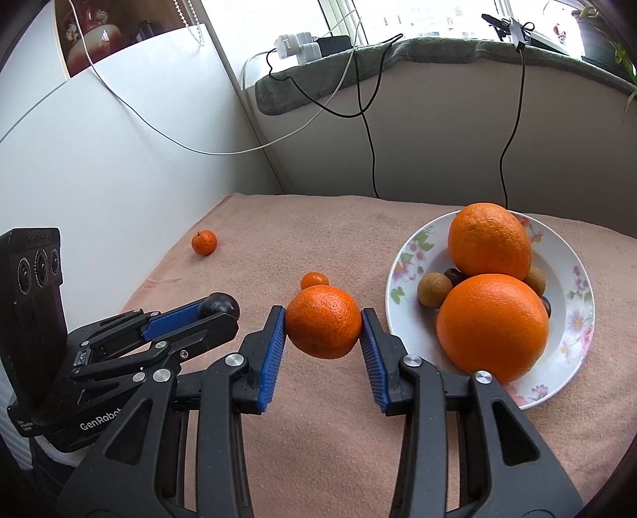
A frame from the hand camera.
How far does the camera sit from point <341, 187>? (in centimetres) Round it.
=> 50
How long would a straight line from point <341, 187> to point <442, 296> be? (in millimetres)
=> 390
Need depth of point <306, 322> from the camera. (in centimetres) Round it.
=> 10
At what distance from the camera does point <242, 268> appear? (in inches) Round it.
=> 12
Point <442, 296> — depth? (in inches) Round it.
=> 6
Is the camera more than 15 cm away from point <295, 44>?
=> Yes
